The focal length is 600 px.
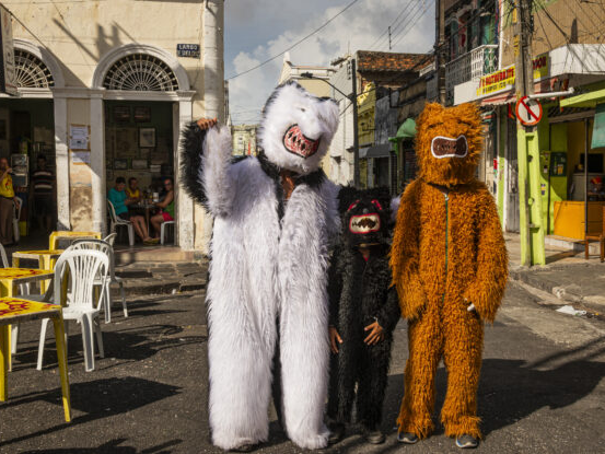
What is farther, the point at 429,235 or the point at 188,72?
the point at 188,72

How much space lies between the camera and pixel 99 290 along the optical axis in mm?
7840

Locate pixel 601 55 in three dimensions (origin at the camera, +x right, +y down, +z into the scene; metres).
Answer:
(5.75, -3.30, 11.47)

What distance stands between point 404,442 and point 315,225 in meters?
1.43

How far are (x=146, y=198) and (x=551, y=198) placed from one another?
975 cm

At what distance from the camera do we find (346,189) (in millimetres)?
3747

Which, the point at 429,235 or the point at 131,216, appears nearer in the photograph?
the point at 429,235

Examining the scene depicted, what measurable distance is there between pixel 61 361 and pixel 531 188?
915 centimetres

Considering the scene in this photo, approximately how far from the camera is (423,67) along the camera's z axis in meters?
36.0

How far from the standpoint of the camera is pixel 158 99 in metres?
11.6

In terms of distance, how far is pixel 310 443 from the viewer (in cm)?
345

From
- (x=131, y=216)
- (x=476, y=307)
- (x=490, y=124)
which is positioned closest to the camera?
(x=476, y=307)

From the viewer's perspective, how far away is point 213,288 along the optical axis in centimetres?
344

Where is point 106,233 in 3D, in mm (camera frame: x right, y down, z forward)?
(-4029, 135, 12377)

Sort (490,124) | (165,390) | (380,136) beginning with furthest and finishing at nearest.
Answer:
(380,136) → (490,124) → (165,390)

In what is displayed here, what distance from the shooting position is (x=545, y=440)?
3.70m

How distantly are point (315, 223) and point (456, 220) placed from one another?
852 millimetres

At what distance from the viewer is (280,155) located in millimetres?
3472

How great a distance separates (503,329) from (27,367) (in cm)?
483

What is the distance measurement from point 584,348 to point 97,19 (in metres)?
10.1

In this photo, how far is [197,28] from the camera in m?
11.6

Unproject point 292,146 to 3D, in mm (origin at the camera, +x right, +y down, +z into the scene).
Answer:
(-57, -467, 3458)
